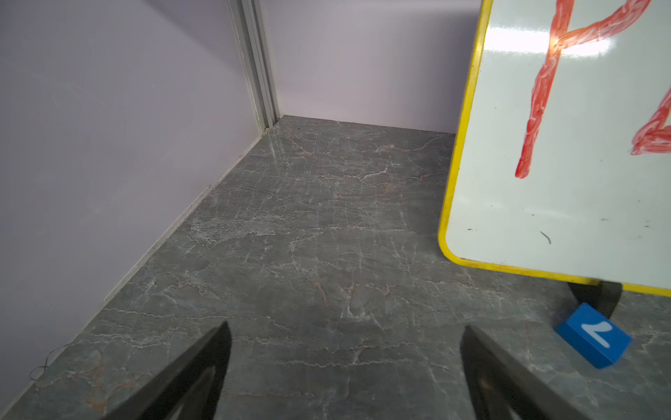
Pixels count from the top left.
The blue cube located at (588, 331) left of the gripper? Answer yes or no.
No
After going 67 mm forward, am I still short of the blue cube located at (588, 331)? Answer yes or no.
No
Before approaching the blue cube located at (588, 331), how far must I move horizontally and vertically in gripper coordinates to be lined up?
171 mm to the right / 54 mm down
